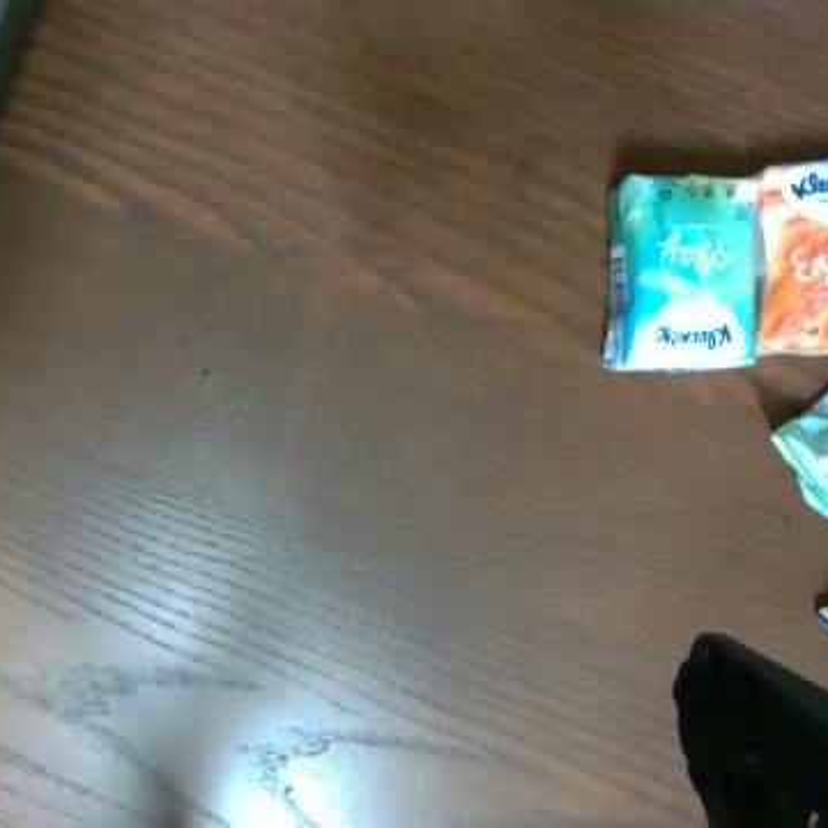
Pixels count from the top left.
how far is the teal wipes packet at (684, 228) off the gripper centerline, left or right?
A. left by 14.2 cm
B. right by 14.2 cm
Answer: B. right by 14.2 cm
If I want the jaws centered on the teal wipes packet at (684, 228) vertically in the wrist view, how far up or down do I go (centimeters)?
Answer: up by 1.2 cm
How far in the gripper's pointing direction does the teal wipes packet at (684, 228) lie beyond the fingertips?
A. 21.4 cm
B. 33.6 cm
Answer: A. 21.4 cm
